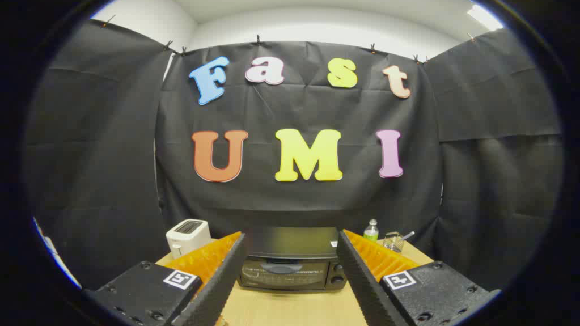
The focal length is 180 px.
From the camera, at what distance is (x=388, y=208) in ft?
2.740

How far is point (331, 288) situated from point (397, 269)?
0.462m

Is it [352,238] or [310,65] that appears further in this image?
[310,65]

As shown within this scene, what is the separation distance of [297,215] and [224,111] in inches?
27.71

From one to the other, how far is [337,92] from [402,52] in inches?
30.20

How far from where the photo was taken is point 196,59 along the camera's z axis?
89.3 centimetres

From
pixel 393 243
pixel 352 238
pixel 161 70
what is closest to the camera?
pixel 352 238

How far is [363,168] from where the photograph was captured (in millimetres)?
853

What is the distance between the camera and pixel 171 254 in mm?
526

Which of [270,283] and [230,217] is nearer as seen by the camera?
[270,283]

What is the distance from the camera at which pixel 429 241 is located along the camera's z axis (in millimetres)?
798

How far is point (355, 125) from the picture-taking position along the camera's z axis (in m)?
0.880

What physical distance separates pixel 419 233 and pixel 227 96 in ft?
4.703

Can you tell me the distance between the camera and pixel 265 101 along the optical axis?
0.887 m

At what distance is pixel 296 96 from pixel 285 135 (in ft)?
0.821

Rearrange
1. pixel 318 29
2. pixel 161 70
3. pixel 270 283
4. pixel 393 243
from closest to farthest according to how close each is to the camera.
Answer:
pixel 270 283 → pixel 393 243 → pixel 161 70 → pixel 318 29

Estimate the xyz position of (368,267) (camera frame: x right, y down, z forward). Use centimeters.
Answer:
(4.5, 6.9, 8.0)

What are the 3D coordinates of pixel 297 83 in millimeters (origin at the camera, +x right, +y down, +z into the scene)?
(37, -488, 895)

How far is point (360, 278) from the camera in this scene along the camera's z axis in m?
0.077

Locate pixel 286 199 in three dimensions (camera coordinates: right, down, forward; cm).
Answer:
(-1.9, 19.3, 83.6)

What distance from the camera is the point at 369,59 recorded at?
91.1 centimetres

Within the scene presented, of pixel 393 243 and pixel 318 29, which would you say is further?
pixel 318 29

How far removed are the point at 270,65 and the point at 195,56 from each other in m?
0.555
